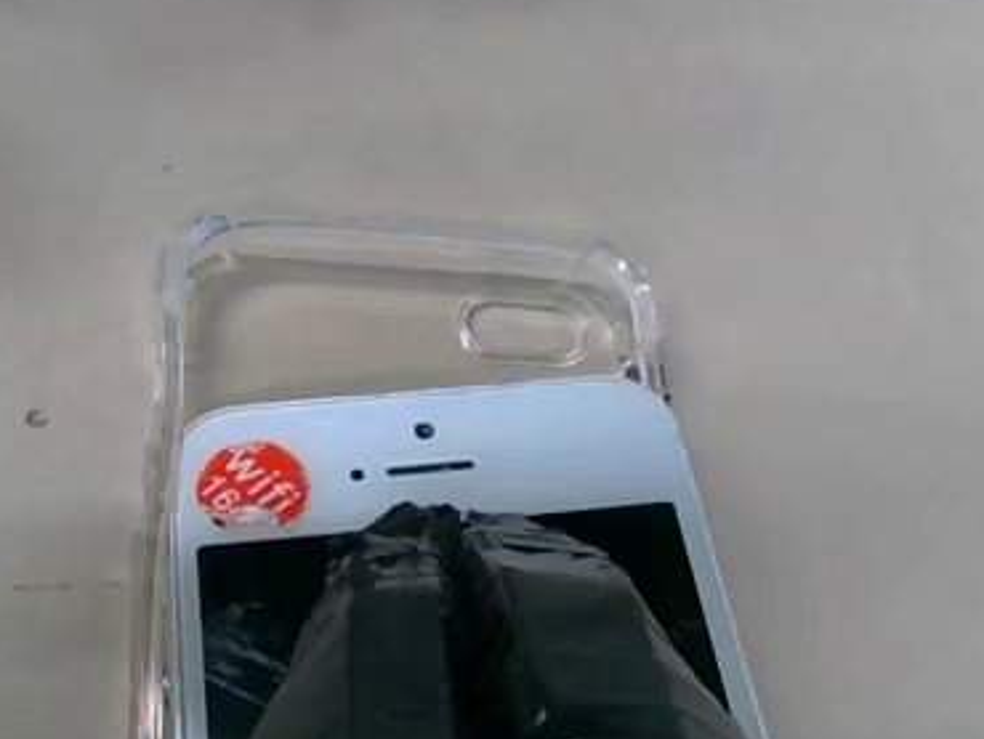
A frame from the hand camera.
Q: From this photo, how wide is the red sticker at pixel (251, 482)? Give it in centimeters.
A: approx. 1.1cm
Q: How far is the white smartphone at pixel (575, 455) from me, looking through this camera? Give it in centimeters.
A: approx. 11.7cm
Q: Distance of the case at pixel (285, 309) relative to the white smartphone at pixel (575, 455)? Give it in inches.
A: approx. 1.5in
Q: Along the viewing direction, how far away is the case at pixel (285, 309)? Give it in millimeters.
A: approx. 128mm
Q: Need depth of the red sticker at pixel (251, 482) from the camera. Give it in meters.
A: approx. 0.109m
